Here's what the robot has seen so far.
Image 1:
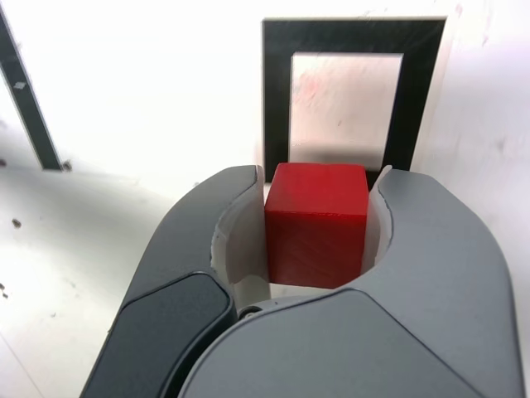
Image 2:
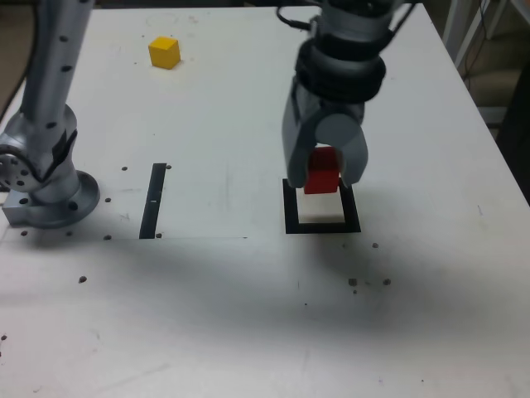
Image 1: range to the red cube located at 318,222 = 12 centimeters.
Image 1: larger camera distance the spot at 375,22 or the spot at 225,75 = The spot at 225,75.
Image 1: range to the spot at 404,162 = 21 centimeters.
